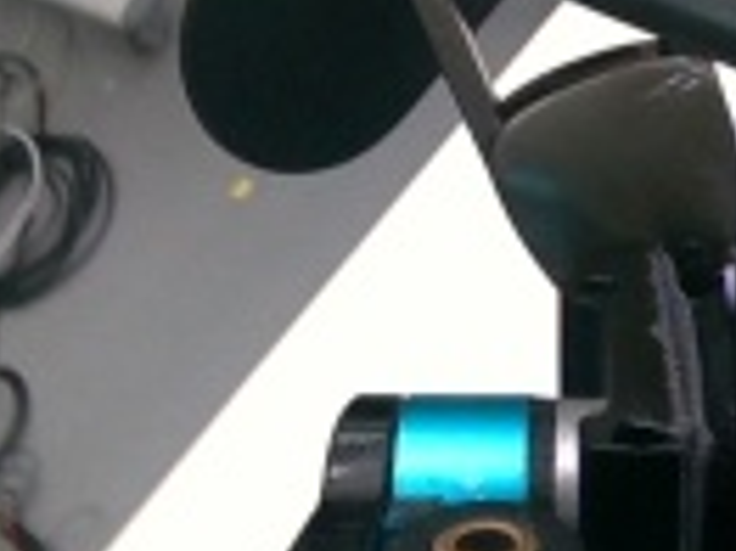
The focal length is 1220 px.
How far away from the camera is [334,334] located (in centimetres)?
35.0

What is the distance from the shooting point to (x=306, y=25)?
3.89 inches

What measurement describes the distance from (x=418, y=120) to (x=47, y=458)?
1.626 feet

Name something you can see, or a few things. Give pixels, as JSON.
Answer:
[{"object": "dark grey carabiner-style clip", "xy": [598, 143]}]

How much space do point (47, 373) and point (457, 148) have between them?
1.036 metres

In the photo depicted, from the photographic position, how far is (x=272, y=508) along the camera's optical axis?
1.098ft

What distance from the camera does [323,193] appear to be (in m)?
1.226

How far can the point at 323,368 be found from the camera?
0.346 metres

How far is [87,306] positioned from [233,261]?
0.181 metres

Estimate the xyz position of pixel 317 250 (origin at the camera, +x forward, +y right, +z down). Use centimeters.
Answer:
(120.2, -4.3, -2.4)

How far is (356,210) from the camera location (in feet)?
3.926

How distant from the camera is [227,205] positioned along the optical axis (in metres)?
1.287

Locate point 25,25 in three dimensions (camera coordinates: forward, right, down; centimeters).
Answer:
(158.9, -40.7, -30.5)

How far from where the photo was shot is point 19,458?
4.237 ft
